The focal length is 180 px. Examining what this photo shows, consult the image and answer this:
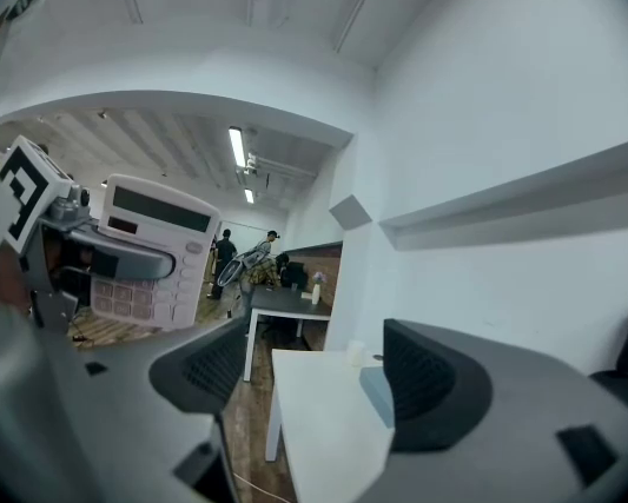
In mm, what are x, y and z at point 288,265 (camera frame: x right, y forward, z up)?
(-468, 3199, -261)

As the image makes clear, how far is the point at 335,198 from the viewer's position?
129.2 cm

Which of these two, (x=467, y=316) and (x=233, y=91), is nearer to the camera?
(x=467, y=316)

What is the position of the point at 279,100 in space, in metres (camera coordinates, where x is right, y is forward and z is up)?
(-0.241, 0.978, 1.059)

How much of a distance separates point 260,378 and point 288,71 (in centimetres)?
280.4

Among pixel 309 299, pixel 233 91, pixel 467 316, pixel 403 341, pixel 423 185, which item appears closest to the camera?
pixel 403 341

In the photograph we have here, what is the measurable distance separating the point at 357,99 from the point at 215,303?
4316mm

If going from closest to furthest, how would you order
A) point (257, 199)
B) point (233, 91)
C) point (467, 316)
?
point (467, 316) → point (233, 91) → point (257, 199)

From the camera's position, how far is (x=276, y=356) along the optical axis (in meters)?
0.721

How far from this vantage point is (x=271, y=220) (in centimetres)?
526.2

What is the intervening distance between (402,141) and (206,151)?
434.6 centimetres

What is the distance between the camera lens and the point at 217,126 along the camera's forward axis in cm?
258.1

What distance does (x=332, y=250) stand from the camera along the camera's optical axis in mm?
2191

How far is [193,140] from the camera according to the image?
2976 mm

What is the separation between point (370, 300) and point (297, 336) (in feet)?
6.798

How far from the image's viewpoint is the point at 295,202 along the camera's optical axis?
5.124m

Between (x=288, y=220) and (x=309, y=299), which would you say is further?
(x=288, y=220)

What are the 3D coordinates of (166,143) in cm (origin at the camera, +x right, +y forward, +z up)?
(-354.5, 299.7, 250.1)

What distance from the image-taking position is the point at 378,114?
112.8 cm

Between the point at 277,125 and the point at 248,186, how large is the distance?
11.839 ft

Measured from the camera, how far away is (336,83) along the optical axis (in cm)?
110.6

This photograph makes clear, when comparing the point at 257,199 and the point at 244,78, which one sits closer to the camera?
the point at 244,78

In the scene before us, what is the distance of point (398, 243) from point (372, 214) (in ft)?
0.794
